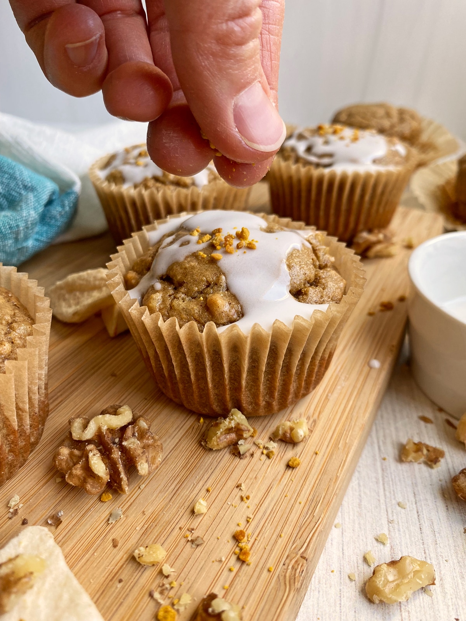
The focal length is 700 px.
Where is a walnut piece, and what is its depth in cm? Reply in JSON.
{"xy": [108, 450], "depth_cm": 18.4}
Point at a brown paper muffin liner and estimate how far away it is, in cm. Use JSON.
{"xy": [234, 351], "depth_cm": 19.1}
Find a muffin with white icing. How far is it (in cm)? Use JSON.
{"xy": [235, 307], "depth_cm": 19.3}
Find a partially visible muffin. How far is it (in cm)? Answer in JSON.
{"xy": [155, 191], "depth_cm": 25.9}
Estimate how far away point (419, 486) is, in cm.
19.3
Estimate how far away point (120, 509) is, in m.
0.179
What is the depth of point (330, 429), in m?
0.202
